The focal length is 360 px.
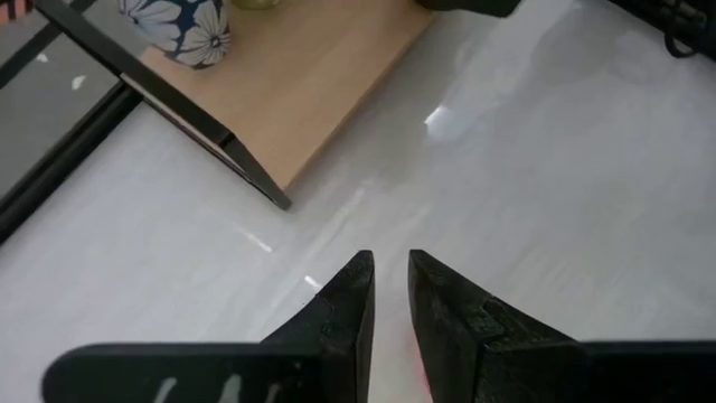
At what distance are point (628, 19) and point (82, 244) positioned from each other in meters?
0.643

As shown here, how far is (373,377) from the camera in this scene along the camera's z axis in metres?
0.330

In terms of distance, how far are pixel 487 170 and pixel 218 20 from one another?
288mm

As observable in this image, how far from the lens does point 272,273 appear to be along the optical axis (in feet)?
1.144

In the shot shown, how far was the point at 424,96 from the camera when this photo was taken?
1.286 feet

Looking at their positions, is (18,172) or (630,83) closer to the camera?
(18,172)

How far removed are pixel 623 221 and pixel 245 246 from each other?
0.382 m

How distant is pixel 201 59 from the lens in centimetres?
32.6

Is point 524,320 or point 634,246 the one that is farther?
point 634,246

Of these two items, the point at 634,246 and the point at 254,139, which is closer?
the point at 254,139

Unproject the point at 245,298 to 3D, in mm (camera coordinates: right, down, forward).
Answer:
(-109, 89, 343)

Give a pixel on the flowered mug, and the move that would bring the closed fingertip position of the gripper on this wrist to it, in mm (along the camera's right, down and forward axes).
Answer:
(179, 25), offset (-149, -157, 166)

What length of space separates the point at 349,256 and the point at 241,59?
0.708ft

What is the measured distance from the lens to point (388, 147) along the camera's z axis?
1.242 feet

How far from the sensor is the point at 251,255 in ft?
1.154

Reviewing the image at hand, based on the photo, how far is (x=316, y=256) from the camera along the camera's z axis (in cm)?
35.3

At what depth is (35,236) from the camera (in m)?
0.351

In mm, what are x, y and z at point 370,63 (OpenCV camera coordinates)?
(10, -135, 345)
